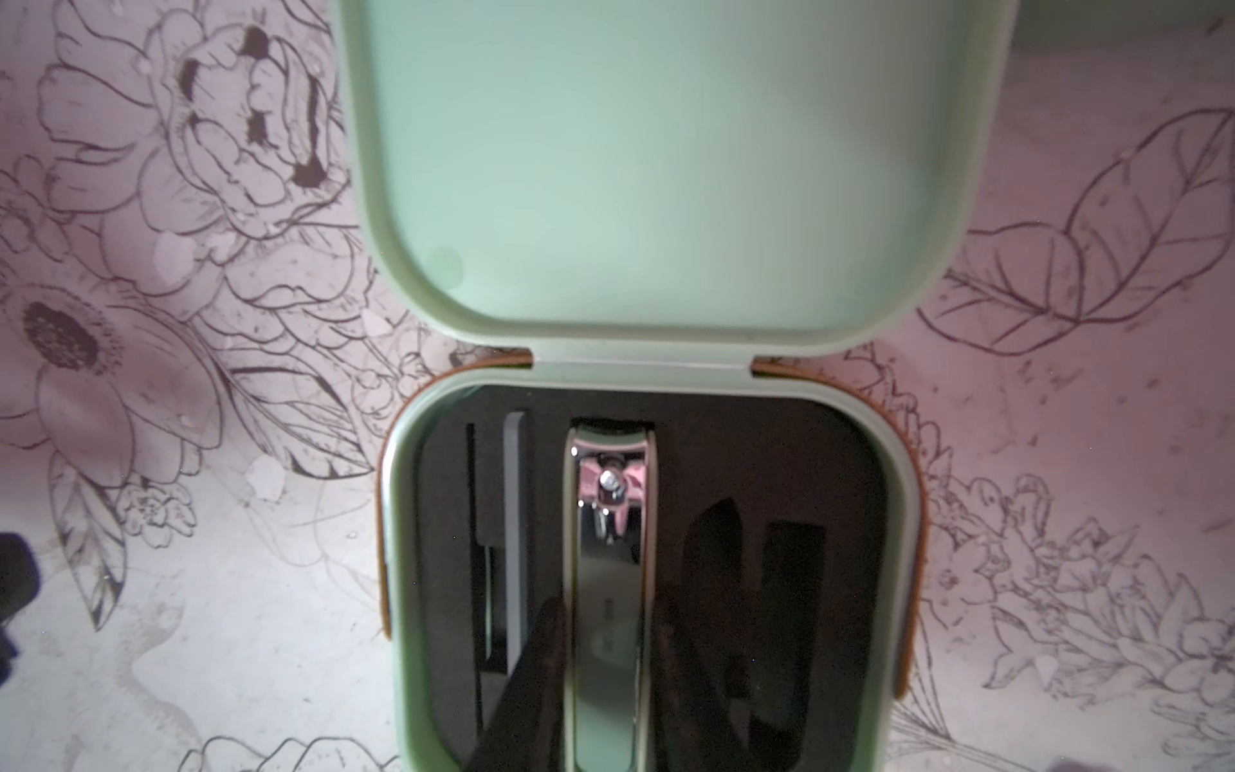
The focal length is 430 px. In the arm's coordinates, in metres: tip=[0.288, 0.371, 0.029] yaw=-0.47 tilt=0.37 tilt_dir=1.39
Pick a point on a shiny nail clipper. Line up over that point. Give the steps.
Shiny nail clipper: at (608, 569)
Going straight down, the gripper lands at: (610, 624)
Error right in the image ≈ 0.000 m
Error up in the image ≈ 0.013 m
Image right, in the arm's axes = (cos(yaw), sin(yaw)) = (cos(-0.47), sin(-0.47)) = (0.892, -0.453)
Image up, in the arm's axes = (-sin(yaw), cos(yaw)) = (0.453, 0.892)
Move = error right × image right + error up × image up = 0.000 × (0.892, -0.453) + 0.013 × (0.453, 0.892) = (0.006, 0.012) m
Target = tip + move = (0.288, 0.371) + (0.006, 0.012) = (0.294, 0.383) m
Length of the move = √(0.006² + 0.012²) = 0.013 m
Lined up to begin with (within 0.02 m)? 0.013 < 0.02, so yes
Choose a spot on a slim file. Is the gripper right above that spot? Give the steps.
Slim file: at (514, 534)
Going straight down, the gripper lands at: (610, 624)
Error right in the image ≈ -0.022 m
Error up in the image ≈ 0.018 m
Image right, in the arm's axes = (cos(yaw), sin(yaw)) = (cos(-0.47), sin(-0.47)) = (0.892, -0.453)
Image up, in the arm's axes = (-sin(yaw), cos(yaw)) = (0.453, 0.892)
Move = error right × image right + error up × image up = -0.022 × (0.892, -0.453) + 0.018 × (0.453, 0.892) = (-0.011, 0.026) m
Target = tip + move = (0.288, 0.371) + (-0.011, 0.026) = (0.277, 0.397) m
Length of the move = √((-0.011)² + 0.026²) = 0.028 m
Lined up (within 0.02 m)? 0.028 ≥ 0.02, so no
